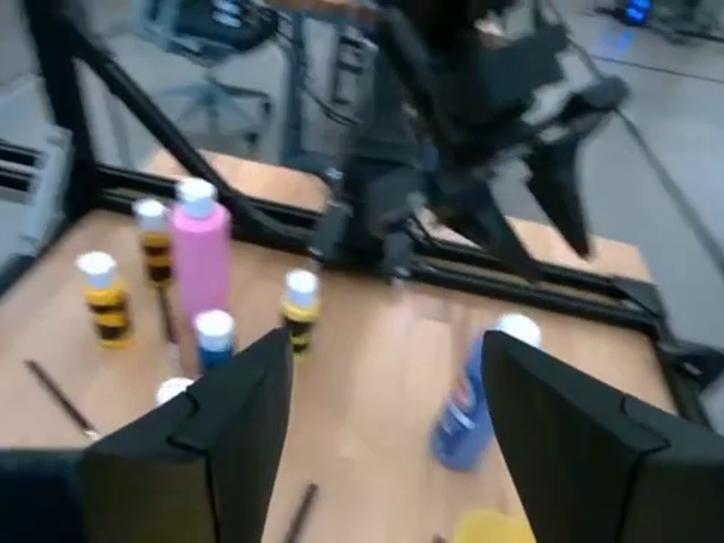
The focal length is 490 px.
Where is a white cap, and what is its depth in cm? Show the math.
Position in the image: (95, 263)
Opposite edges: (88, 252), (111, 285)
Span in the image = √((111 − 88)² + (285 − 252)²) = 40 px
Real span ≈ 3.6 cm
Depth = focal length × real span ÷ span in the image = 490 × 3.6 ÷ 40 = 44.1 cm
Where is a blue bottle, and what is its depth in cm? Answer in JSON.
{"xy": [463, 429], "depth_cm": 39.1}
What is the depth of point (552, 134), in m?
0.311
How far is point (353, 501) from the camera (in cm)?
39.8
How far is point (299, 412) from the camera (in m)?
0.452
